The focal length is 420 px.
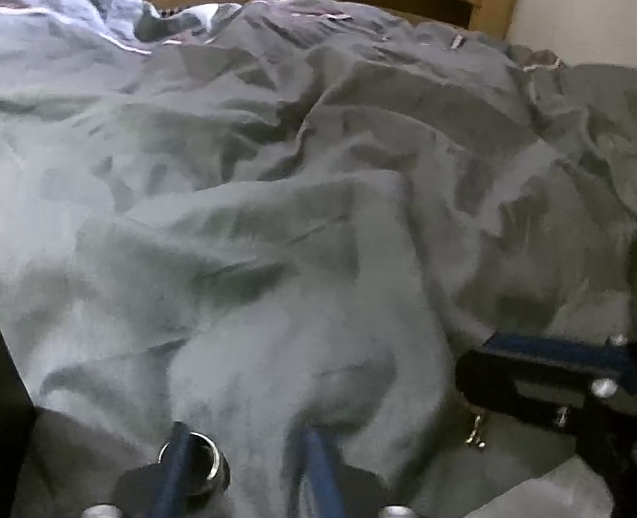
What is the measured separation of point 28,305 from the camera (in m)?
0.12

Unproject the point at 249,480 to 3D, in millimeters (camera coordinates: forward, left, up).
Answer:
(106, 18, -62)

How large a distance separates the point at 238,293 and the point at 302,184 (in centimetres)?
6.0

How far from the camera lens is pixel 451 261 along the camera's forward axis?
0.617 ft

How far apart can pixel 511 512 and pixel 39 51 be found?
45.3 centimetres

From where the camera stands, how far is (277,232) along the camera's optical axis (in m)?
0.17

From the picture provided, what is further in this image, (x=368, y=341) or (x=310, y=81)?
(x=310, y=81)

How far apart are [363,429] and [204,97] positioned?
240 mm

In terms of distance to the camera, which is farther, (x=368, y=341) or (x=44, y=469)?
(x=368, y=341)

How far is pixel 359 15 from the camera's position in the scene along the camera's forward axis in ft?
1.79

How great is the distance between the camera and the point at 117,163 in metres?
0.21

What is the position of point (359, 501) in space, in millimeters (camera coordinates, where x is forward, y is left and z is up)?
(80, -10, -51)

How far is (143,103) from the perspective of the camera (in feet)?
0.73

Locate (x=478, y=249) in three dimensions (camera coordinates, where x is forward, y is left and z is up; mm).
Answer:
(192, -76, 7)

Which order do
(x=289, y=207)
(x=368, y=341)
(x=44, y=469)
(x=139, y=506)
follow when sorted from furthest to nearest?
(x=289, y=207) > (x=368, y=341) > (x=44, y=469) > (x=139, y=506)

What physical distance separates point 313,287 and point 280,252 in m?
0.02

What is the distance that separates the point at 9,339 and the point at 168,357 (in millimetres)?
57

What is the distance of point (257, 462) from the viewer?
0.11m

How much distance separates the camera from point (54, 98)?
21.4cm

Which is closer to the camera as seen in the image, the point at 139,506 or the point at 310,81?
the point at 139,506

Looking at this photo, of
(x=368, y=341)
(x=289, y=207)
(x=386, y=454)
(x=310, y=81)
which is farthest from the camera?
(x=310, y=81)

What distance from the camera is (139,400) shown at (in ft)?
0.38

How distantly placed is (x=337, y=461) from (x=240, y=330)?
61 mm
